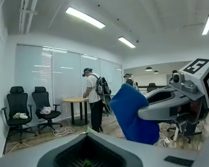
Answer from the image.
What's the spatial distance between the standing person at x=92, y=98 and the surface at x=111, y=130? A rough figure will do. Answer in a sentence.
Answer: The straight-line distance between the standing person at x=92, y=98 and the surface at x=111, y=130 is 1.0 m.
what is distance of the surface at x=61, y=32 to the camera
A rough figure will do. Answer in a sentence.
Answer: As far as I can tell, the surface at x=61, y=32 is 2.6 m from the camera.
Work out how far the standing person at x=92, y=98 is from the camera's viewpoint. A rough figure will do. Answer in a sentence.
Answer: The range from the camera to the standing person at x=92, y=98 is 1.8 m.
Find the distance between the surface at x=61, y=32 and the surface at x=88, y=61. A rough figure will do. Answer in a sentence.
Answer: Taking depth into account, the surface at x=61, y=32 and the surface at x=88, y=61 are 1.5 m apart.
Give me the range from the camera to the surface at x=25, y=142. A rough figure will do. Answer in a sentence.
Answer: Along the camera's viewing axis, the surface at x=25, y=142 is 1.0 m out.
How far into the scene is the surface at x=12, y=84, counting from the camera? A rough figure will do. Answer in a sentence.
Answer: From the viewpoint of this photo, the surface at x=12, y=84 is 1.4 m away.
